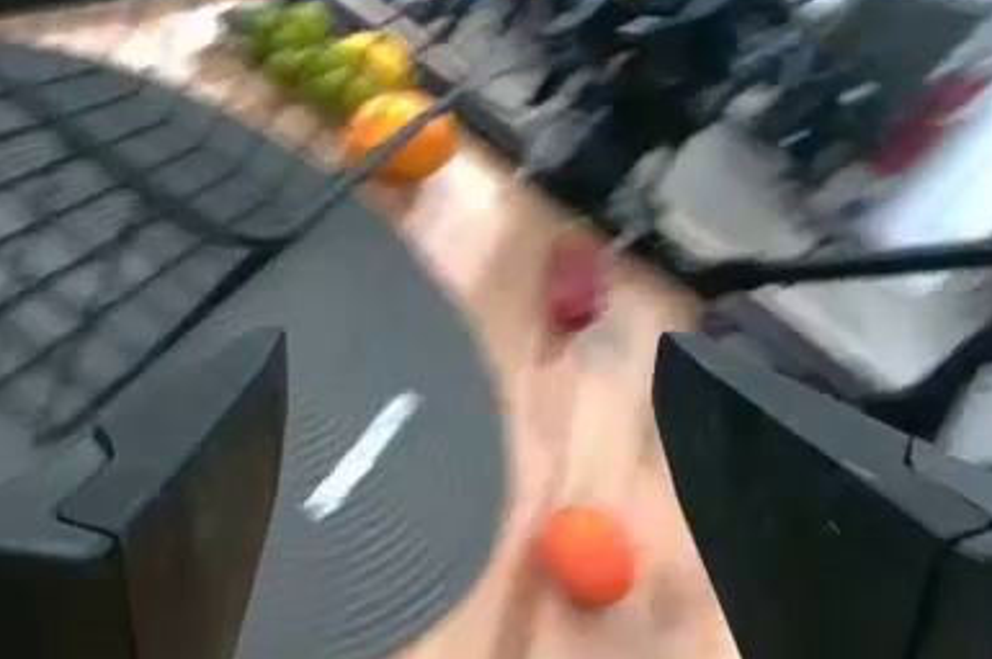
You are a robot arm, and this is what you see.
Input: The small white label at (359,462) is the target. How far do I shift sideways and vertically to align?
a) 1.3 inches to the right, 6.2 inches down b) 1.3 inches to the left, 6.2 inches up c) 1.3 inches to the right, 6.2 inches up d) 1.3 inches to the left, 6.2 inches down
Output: d
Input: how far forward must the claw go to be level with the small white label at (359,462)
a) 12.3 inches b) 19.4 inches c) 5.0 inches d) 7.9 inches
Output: d
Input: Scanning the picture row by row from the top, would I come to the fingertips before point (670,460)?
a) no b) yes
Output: b
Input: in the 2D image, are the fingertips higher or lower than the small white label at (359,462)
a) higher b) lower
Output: a
